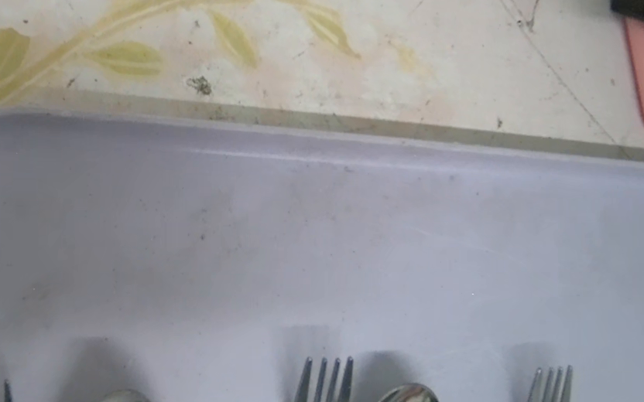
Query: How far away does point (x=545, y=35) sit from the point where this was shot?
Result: 27.7 centimetres
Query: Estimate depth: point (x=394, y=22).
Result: 23.9 centimetres
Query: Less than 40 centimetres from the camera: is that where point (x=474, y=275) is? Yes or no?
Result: Yes
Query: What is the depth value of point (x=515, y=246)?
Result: 25.6 centimetres
